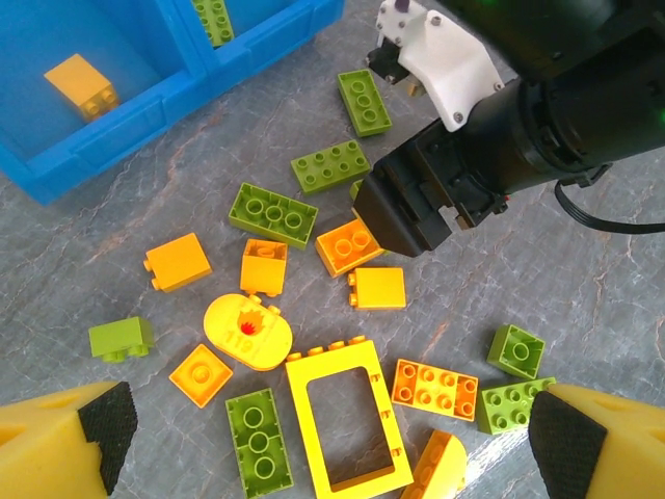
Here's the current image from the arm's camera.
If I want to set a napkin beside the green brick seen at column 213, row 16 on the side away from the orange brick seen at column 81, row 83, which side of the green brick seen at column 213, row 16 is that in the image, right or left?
Right

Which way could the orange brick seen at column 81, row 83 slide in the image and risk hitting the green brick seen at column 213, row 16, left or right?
Right

